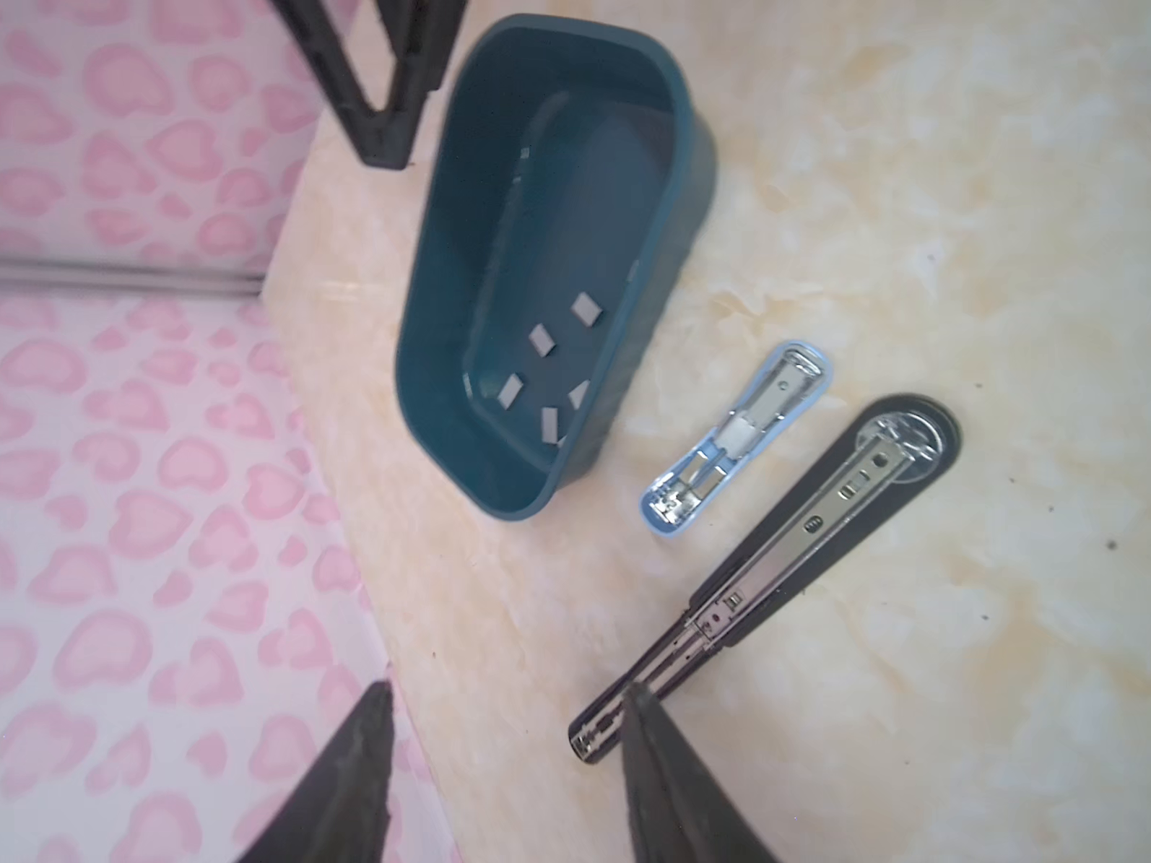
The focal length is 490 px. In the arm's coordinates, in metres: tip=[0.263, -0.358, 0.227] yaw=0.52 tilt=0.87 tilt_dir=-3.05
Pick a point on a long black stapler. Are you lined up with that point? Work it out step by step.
Long black stapler: pixel (805, 526)
Spot straight below the gripper: (795, 509)
Error right in the picture: about 0.004 m
Error up in the picture: about -0.006 m
Picture right, in the arm's axes = (cos(yaw), sin(yaw)) = (cos(0.52), sin(0.52)) = (0.868, 0.497)
Picture up, in the arm's axes = (-sin(yaw), cos(yaw)) = (-0.497, 0.868)
Move = error right * picture right + error up * picture up = 0.004 * (0.868, 0.497) + (-0.006) * (-0.497, 0.868) = (0.006, -0.003) m
Target = tip + move = (0.263, -0.358) + (0.006, -0.003) = (0.269, -0.361) m
Distance to move = sqrt(0.006^2 + (-0.003)^2) = 0.007 m
Lined up (within 0.02 m)? 0.007 < 0.02, so yes
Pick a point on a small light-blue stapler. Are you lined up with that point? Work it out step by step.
Small light-blue stapler: pixel (738, 435)
Spot straight below the gripper: (795, 509)
Error right in the picture: about -0.032 m
Error up in the picture: about 0.027 m
Picture right, in the arm's axes = (cos(yaw), sin(yaw)) = (cos(0.52), sin(0.52)) = (0.868, 0.497)
Picture up, in the arm's axes = (-sin(yaw), cos(yaw)) = (-0.497, 0.868)
Move = error right * picture right + error up * picture up = -0.032 * (0.868, 0.497) + 0.027 * (-0.497, 0.868) = (-0.041, 0.008) m
Target = tip + move = (0.263, -0.358) + (-0.041, 0.008) = (0.222, -0.350) m
Distance to move = sqrt((-0.041)^2 + 0.008^2) = 0.042 m
Lined up (within 0.02 m)? 0.042 >= 0.02, so no
